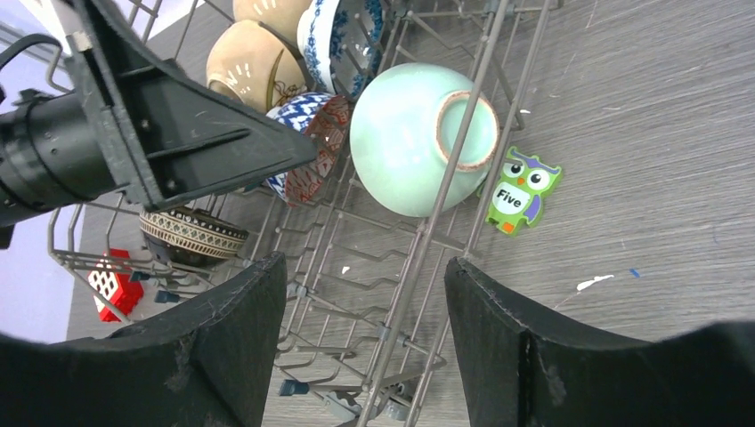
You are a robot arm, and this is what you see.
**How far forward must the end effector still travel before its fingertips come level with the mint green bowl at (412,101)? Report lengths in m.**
0.134

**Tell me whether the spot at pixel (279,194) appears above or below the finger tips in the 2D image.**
Above

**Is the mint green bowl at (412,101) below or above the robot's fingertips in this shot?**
Above

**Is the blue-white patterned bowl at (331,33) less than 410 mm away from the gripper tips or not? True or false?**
True

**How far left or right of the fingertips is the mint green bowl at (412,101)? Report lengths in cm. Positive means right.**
+2.9

